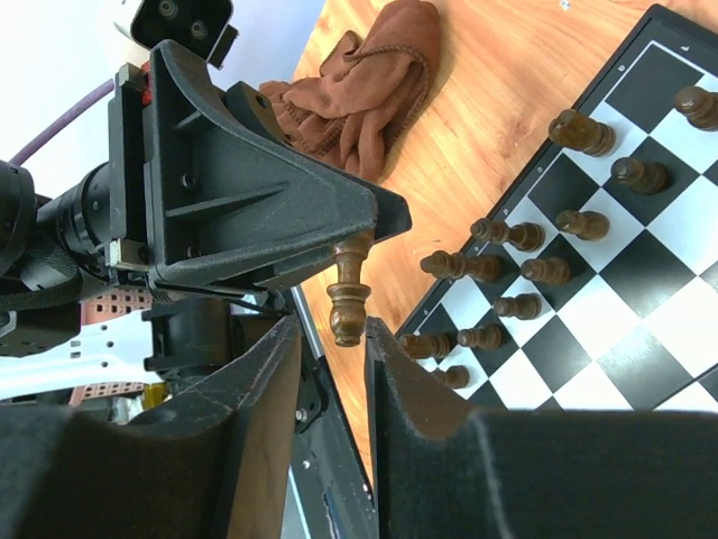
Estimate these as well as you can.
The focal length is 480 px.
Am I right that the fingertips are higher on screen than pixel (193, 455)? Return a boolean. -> True.
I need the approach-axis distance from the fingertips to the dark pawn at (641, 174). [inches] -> 3.5 in.
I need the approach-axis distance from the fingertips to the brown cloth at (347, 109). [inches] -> 11.1 in.
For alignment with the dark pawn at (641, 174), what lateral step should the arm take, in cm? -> 13.5 cm right or so.
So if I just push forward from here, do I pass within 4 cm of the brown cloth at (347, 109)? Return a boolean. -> false
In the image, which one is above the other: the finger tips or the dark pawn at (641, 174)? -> The dark pawn at (641, 174) appears above the finger tips in the image.
